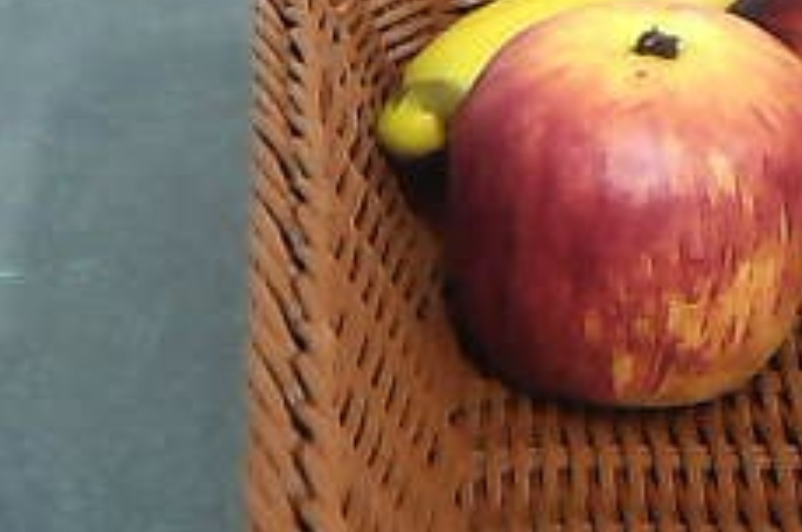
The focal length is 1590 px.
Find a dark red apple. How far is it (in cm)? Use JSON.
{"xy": [635, 152], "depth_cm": 27.0}
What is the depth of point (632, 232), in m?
0.270
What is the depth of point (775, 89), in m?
0.280
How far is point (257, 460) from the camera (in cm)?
22.3
